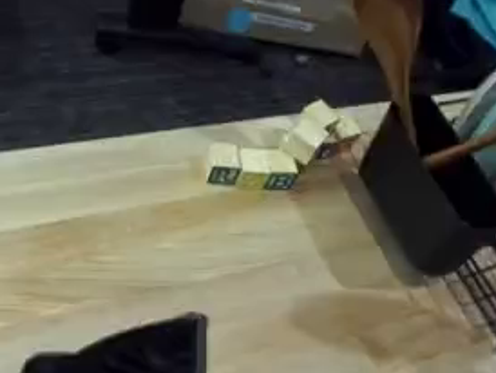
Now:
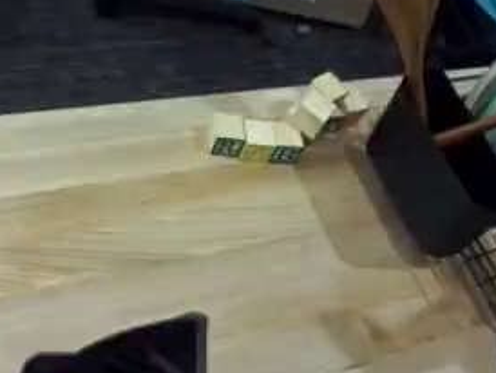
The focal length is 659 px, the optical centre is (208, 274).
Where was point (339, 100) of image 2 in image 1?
[331, 127]
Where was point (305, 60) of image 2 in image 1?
[303, 89]
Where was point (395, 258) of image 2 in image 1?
[391, 279]
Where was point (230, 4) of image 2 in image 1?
[229, 37]
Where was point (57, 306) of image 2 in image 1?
[59, 335]
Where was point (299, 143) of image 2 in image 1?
[293, 170]
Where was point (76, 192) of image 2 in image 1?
[77, 224]
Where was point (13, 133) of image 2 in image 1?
[15, 168]
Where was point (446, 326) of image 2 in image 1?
[444, 344]
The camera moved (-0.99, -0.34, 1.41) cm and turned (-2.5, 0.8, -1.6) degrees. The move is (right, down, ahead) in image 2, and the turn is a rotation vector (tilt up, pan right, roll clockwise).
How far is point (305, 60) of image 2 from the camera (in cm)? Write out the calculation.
In image 1: (303, 89)
Lens distortion: small
Without the rotation = (303, 89) rotated by (2.5, -0.8, 1.6) degrees = (300, 61)
Shift in x = 300 − 305 = -5 px, too small to triangulate
Depth ≈ 207.2 cm
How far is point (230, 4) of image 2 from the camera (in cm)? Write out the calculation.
In image 1: (229, 37)
Lens distortion: small
Without the rotation = (229, 37) rotated by (2.5, -0.8, 1.6) degrees = (227, 5)
Shift in x = 227 − 230 = -3 px, too small to triangulate
Depth ≈ 204.0 cm
